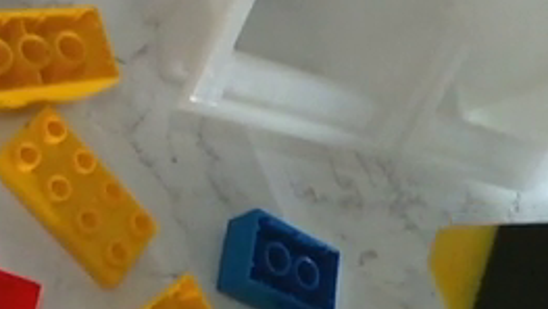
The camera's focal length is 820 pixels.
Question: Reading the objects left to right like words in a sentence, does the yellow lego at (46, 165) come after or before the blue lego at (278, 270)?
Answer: before

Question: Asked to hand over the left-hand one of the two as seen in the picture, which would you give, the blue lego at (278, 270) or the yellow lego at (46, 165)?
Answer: the yellow lego

